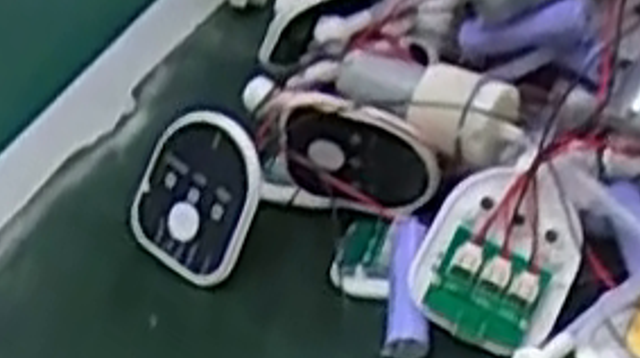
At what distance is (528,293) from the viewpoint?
17.67 inches

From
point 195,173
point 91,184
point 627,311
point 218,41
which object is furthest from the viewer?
point 218,41

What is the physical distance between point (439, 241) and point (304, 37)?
123 millimetres

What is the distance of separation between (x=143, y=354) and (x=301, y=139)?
0.092 meters

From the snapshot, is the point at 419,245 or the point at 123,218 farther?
the point at 123,218

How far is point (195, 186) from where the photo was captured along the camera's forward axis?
50.0 centimetres

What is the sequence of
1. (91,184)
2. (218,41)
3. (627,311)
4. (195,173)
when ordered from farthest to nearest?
(218,41) → (91,184) → (195,173) → (627,311)

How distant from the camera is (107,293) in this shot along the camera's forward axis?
501mm

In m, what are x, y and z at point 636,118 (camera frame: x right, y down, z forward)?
(0.106, -0.020, 0.461)

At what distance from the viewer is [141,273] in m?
0.513

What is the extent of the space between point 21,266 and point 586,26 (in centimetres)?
22.1

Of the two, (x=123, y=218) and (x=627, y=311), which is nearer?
(x=627, y=311)

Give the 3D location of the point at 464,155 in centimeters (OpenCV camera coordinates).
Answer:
(5.0, -0.8, 48.0)

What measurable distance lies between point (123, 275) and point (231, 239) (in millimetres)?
47

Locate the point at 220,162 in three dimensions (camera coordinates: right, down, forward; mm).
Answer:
(-35, -6, 495)

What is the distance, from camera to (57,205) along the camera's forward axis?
0.549 metres

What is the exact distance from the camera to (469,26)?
1.685 feet

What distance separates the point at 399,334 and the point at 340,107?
0.081 meters

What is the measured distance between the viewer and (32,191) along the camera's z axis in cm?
53.6

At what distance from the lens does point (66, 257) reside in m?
0.518

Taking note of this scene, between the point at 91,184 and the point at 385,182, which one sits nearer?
the point at 385,182

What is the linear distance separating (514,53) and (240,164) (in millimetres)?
111

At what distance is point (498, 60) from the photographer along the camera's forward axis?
52.3 cm
